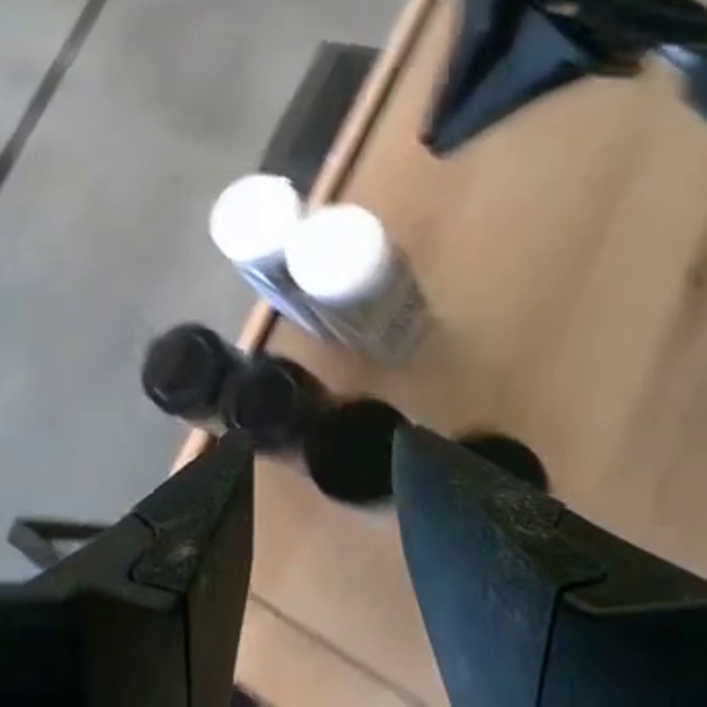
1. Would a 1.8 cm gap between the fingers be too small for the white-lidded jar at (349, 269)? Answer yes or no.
yes
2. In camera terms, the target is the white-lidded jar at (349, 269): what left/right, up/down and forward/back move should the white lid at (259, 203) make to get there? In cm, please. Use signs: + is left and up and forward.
(-3.8, -3.4, -2.8)
